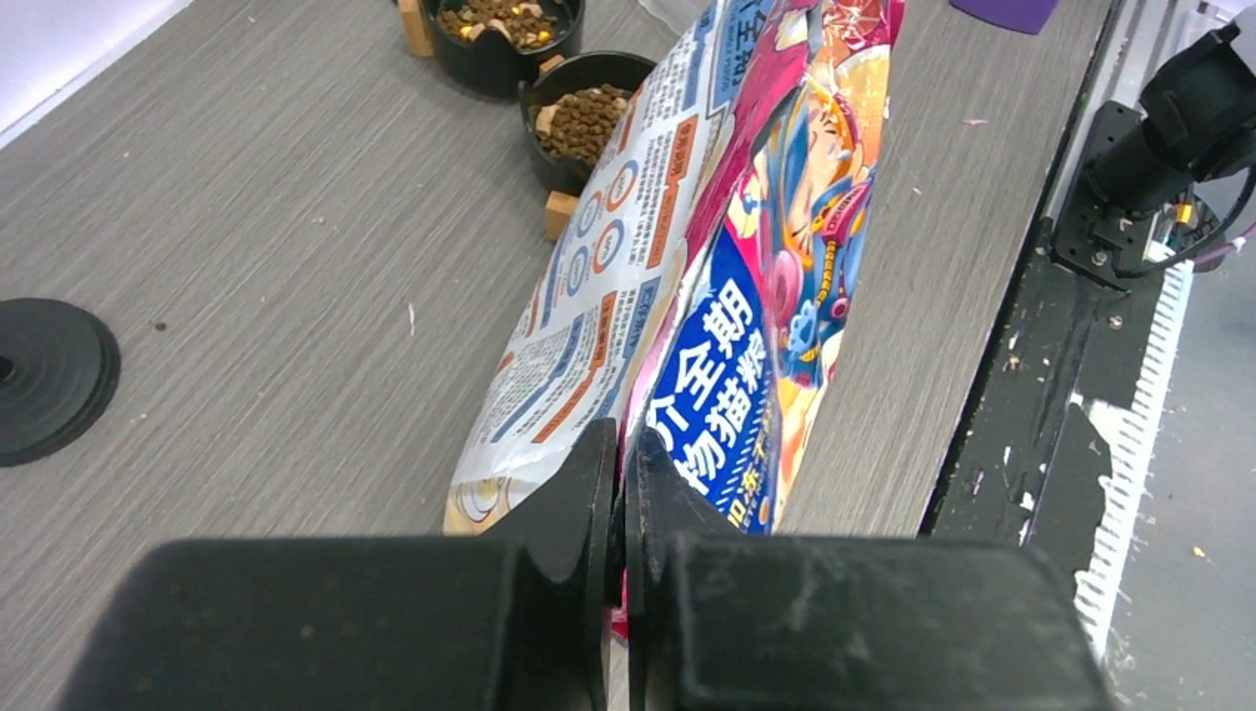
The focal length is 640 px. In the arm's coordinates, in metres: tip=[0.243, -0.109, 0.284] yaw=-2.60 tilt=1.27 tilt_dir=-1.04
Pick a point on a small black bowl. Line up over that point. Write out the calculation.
Small black bowl: pixel (486, 62)
Going straight down, the gripper lands at: (592, 554)
Error right in the image ≈ -0.094 m
Error up in the image ≈ 0.364 m
Image right, in the arm's axes = (cos(yaw), sin(yaw)) = (cos(-2.60), sin(-2.60)) = (-0.857, -0.516)
Image up, in the arm's axes = (-sin(yaw), cos(yaw)) = (0.516, -0.857)
Move = error right × image right + error up × image up = -0.094 × (-0.857, -0.516) + 0.364 × (0.516, -0.857) = (0.268, -0.263) m
Goal = tip + move = (0.243, -0.109) + (0.268, -0.263) = (0.511, -0.372) m
Length of the move = √(0.268² + (-0.263)²) = 0.375 m
Lined up already (within 0.02 m)? 0.375 ≥ 0.02, so no
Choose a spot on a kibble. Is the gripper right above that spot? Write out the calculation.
Kibble: pixel (578, 119)
Going straight down, the gripper lands at: (592, 554)
Error right in the image ≈ -0.020 m
Error up in the image ≈ 0.312 m
Image right, in the arm's axes = (cos(yaw), sin(yaw)) = (cos(-2.60), sin(-2.60)) = (-0.857, -0.516)
Image up, in the arm's axes = (-sin(yaw), cos(yaw)) = (0.516, -0.857)
Move = error right × image right + error up × image up = -0.020 × (-0.857, -0.516) + 0.312 × (0.516, -0.857) = (0.178, -0.257) m
Goal = tip + move = (0.243, -0.109) + (0.178, -0.257) = (0.421, -0.366) m
Length of the move = √(0.178² + (-0.257)²) = 0.313 m
Lined up (within 0.02 m)? 0.313 ≥ 0.02, so no
